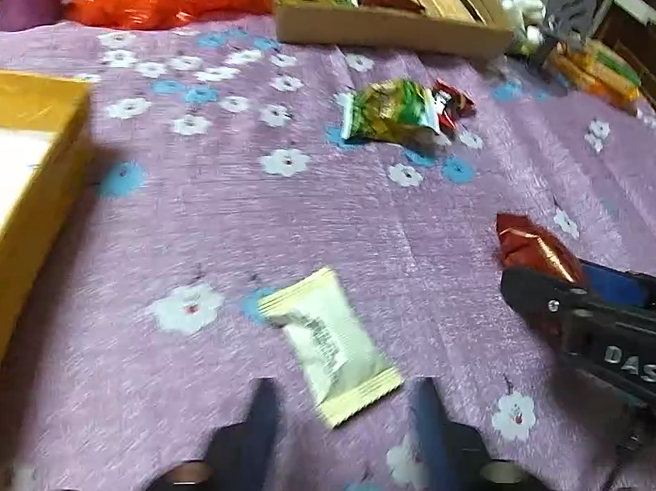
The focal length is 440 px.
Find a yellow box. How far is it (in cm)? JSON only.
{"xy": [18, 211], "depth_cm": 12.0}
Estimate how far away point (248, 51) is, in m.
0.278
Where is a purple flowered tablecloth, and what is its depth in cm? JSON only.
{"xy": [239, 208], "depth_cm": 20.0}
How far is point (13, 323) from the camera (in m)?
0.125
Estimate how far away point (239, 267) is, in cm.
18.1
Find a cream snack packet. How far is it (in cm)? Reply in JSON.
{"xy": [329, 343], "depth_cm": 15.2}
